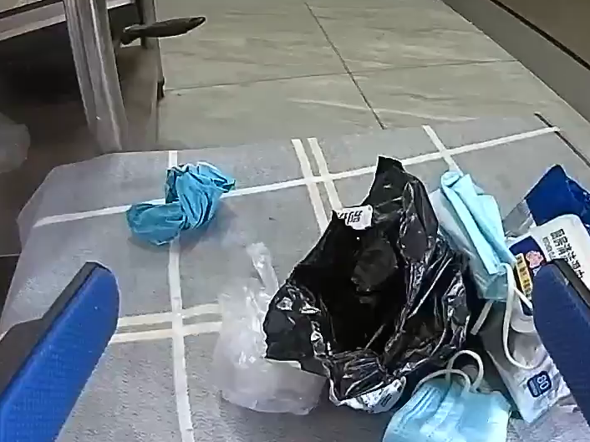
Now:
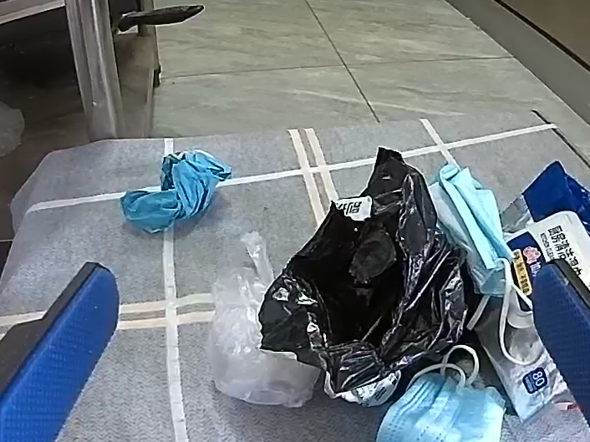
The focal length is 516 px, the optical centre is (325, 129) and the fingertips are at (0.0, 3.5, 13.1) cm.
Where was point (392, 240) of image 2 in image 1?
[393, 249]
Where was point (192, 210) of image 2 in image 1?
[197, 221]
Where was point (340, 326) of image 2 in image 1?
[344, 334]
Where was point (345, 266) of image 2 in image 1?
[348, 275]
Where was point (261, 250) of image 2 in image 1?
[266, 260]
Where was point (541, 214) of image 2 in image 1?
[544, 218]
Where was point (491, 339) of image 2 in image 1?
[495, 344]
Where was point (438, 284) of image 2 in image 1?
[440, 291]
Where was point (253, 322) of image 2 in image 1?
[258, 332]
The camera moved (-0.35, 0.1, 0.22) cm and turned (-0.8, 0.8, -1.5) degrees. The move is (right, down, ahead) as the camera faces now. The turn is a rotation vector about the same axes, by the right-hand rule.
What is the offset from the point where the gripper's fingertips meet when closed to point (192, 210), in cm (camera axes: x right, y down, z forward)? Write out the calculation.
Match in image 1: (197, 221)
Lens distortion: small
Without the rotation = (197, 221) rotated by (0.8, -0.8, 1.5) degrees = (187, 210)
Shift in x = 187 - 192 = -5 px, too small to triangulate
Estimated depth ~ 36.0 cm
Right of the camera ~ -9.6 cm
Down from the camera ~ 5.8 cm
From the fingertips = (right, down, depth) - fingertips = (-9.6, 5.8, 36.0) - (0.0, 3.5, 13.1) = (-9.6, 2.3, 22.9) cm
If I closed now, would that point be between the fingertips? no
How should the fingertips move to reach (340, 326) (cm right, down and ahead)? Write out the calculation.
Match in image 1: (344, 334)
Lens distortion: small
Without the rotation = (344, 334) rotated by (0.8, -0.8, 1.5) degrees = (331, 326)
Shift in x = 331 - 340 = -9 px, too small to triangulate
Estimated depth ~ 23.5 cm
Right of the camera ~ 0.7 cm
Down from the camera ~ 9.4 cm
From the fingertips = (right, down, depth) - fingertips = (0.7, 9.4, 23.5) - (0.0, 3.5, 13.1) = (0.7, 5.9, 10.4) cm
If I closed now, would that point be between the fingertips? no
